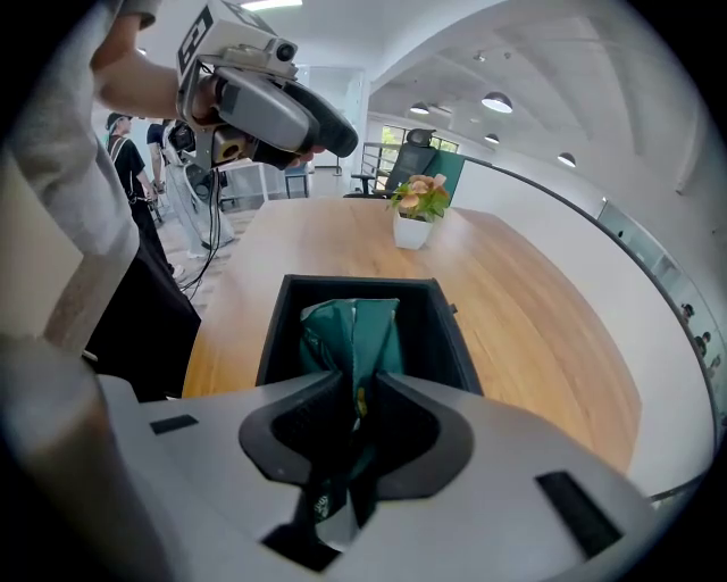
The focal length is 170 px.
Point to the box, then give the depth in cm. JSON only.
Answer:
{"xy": [443, 331], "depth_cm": 11.6}

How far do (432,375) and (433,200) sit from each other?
0.916ft

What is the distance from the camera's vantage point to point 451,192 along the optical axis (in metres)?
0.982

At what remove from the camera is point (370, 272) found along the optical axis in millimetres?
286

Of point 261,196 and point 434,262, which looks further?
point 261,196

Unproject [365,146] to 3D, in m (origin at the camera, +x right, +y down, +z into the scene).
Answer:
(0.012, -2.708, 2.714)

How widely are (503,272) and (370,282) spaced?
393 millimetres

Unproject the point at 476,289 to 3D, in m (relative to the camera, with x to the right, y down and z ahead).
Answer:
(0.210, 0.002, 0.289)

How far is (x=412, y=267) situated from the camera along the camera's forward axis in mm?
307

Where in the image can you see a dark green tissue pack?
(353,324)

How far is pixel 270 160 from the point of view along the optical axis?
0.142 metres

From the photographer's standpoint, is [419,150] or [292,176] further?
[292,176]

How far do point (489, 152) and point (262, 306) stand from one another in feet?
22.766

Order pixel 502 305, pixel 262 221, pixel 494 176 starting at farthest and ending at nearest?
pixel 494 176
pixel 262 221
pixel 502 305

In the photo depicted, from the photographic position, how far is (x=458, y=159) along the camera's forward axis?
0.859m

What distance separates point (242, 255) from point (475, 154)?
6848 mm

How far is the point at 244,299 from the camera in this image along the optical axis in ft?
0.715

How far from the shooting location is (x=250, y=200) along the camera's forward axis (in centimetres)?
252.4

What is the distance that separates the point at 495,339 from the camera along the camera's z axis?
0.710ft
